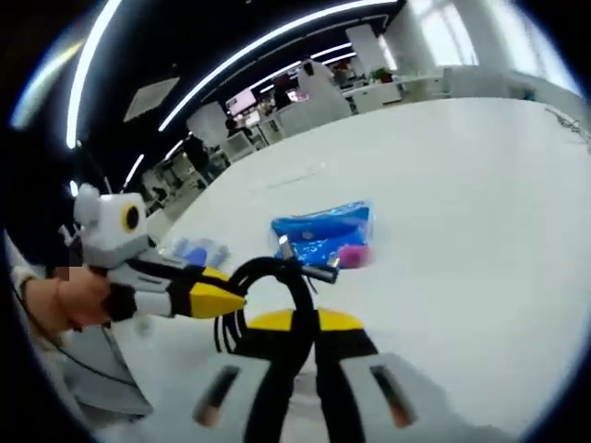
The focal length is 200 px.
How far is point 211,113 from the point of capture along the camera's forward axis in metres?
4.498

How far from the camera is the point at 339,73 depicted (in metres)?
3.959

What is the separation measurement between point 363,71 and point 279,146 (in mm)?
5040

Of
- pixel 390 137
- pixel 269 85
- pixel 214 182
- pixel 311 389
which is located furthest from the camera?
pixel 269 85

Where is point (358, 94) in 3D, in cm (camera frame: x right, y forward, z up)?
(79.7, 226.4, 189.1)

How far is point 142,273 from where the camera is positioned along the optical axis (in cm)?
12.4

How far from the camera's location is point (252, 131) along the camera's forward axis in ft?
10.377

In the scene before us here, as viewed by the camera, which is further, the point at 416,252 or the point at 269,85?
the point at 269,85

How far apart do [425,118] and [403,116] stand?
10.5cm

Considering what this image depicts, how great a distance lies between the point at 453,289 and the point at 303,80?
2.768 meters

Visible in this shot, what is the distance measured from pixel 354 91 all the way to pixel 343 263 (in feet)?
9.574

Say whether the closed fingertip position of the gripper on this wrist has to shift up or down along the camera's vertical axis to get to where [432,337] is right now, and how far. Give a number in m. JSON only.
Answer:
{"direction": "down", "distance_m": 0.036}

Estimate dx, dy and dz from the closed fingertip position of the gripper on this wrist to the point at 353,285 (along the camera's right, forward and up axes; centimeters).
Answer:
(4.0, 6.2, -0.7)

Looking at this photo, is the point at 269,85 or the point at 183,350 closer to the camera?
the point at 183,350

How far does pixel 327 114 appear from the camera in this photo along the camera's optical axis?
1.184 metres

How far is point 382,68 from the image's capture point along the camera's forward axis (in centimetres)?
220.6

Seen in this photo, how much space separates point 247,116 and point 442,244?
3.912 metres

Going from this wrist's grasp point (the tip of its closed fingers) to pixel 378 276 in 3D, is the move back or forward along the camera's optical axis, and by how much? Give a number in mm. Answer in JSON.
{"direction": "forward", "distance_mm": 56}

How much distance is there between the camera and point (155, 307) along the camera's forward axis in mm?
106

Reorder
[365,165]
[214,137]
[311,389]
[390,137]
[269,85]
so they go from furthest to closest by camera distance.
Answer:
[214,137] > [269,85] > [390,137] > [365,165] > [311,389]

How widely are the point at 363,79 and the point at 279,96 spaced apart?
3.273 metres

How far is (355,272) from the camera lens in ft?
0.658

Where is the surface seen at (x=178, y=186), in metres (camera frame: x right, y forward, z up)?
(-3.748, 4.878, 1.151)

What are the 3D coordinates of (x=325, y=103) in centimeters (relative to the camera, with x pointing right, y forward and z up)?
(15.1, 114.7, 83.9)

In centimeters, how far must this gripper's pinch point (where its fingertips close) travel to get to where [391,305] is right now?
7.6

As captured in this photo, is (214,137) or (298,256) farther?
(214,137)

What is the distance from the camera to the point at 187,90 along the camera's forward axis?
301.6 cm
